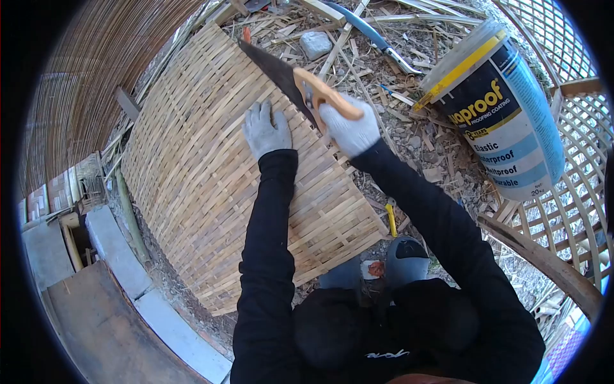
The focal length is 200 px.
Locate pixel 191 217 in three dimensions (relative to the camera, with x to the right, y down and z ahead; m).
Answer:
(-0.471, 0.100, 0.605)

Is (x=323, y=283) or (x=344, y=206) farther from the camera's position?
(x=323, y=283)

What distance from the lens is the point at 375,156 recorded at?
0.965 ft

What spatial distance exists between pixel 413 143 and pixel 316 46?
1.312 feet

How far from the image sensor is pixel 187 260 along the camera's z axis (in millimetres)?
669

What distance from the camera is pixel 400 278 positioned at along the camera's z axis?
1.635 ft

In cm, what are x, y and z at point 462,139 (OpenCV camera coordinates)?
(42.1, -15.0, 45.4)

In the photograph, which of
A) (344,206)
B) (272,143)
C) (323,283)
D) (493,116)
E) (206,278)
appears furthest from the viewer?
(206,278)

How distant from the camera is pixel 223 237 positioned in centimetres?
57.4

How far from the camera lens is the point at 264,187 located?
1.301 ft

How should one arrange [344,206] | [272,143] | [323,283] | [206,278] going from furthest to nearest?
[206,278] > [323,283] > [344,206] > [272,143]

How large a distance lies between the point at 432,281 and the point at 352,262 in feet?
0.822

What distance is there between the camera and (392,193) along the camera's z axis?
31.2 centimetres

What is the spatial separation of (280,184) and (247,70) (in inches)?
14.01

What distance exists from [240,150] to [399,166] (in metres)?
0.413

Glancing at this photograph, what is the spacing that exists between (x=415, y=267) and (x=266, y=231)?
431 millimetres

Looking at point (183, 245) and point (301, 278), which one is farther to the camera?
point (183, 245)

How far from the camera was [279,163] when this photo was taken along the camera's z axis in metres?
0.422

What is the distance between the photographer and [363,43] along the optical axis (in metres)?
0.485

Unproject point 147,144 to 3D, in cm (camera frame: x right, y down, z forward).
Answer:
(-76.9, -20.4, 60.1)

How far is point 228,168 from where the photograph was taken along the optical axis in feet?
1.728

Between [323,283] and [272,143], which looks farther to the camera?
[323,283]

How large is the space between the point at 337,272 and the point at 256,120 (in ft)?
1.501
